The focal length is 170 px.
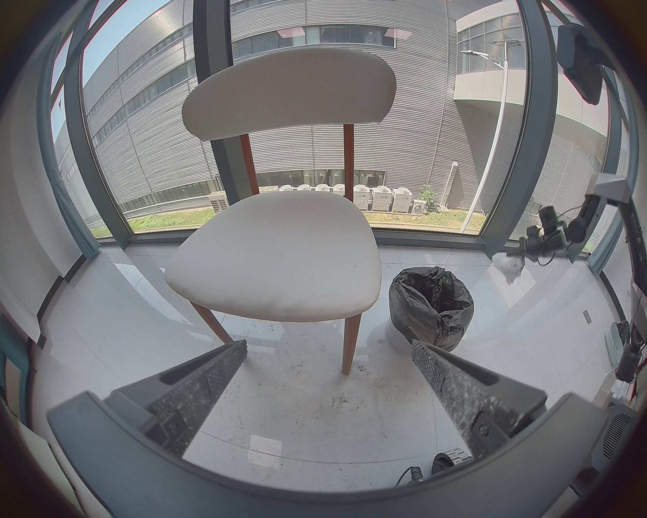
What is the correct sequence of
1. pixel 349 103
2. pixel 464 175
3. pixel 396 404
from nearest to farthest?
pixel 349 103
pixel 396 404
pixel 464 175

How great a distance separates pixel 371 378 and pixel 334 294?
0.390 metres

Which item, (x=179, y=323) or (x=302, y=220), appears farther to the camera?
(x=179, y=323)

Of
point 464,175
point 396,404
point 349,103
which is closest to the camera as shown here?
point 349,103

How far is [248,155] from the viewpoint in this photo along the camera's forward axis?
45.5 centimetres

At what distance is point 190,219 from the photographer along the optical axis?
945 millimetres

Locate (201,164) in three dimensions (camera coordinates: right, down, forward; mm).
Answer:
(-615, -479, 710)

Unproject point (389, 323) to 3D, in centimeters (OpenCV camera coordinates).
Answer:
(22.1, 21.5, 54.8)

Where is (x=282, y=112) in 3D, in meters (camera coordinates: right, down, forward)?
(-0.083, -0.298, 0.287)

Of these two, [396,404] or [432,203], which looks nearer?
[396,404]

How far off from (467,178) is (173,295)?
1.552 meters

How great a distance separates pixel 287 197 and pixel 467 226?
111.3 cm

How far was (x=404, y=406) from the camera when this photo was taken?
0.365 m

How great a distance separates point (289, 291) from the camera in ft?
0.694

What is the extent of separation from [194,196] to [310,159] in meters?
0.688

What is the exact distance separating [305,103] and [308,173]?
0.556 m

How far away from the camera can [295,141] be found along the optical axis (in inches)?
27.59

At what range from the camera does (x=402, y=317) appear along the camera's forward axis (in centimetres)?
38.3

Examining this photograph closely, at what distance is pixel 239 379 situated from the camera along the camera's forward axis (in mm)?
405

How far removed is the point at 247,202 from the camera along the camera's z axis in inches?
16.62

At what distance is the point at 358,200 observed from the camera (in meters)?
0.903

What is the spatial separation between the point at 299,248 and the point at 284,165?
2.271 feet

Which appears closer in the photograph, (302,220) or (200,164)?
(302,220)
